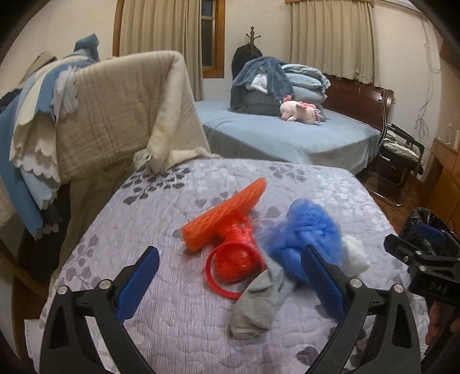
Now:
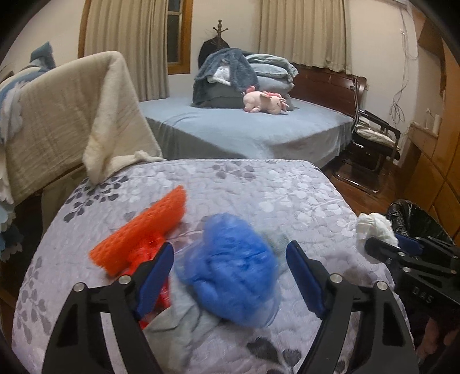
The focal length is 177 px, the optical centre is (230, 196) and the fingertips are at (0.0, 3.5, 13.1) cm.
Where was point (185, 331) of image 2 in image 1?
[273, 292]
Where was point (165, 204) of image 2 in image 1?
[253, 191]
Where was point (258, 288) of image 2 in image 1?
[331, 251]
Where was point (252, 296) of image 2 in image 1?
[328, 257]
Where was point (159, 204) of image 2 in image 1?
[249, 190]
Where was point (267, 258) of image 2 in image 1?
[336, 231]
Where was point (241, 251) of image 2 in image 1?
[320, 224]
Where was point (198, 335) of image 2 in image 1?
[281, 297]
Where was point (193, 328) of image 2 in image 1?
[278, 290]
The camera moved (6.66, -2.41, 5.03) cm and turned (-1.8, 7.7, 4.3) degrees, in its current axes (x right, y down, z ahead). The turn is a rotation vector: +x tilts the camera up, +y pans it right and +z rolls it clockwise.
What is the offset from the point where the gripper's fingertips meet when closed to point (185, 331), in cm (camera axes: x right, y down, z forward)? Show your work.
Match in image 1: (273, 292)
Lens distortion: too large to triangulate
Estimated depth ≈ 11.1 cm
Right of the camera ≈ -3.7 cm
Down from the camera ≈ 11.3 cm
Offset = (right, down, depth) - fingertips = (-3.7, 11.3, 11.1) - (0.0, 3.5, 13.1) = (-3.7, 7.8, -2.0) cm
Between the fingers? no
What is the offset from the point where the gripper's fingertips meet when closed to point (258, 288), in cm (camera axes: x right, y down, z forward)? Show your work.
Match in image 1: (331, 251)
Lens distortion: noticeable, but triangulation still works here
With the camera's turn undone = (331, 251) rotated by (1.8, -7.7, -4.3) degrees = (304, 235)
Shift in y = 235 - 288 = -53 px
Pixels from centre = 235 - 196 = 39 px
Depth = (focal length · move down - pixels from centre · move ahead) / shift = (177 · (-2.41) - 39 · 5.03) / (-53) = (-426.57 - 196.17) / (-53) = -622.74 / (-53) = 11.7 cm
Right of the camera ≈ 2.1 cm
Down from the camera ≈ 6.8 cm
Offset = (right, down, depth) - fingertips = (2.1, 6.8, 11.7) - (0.0, 3.5, 13.1) = (2.1, 3.3, -1.4) cm
Between the fingers? no
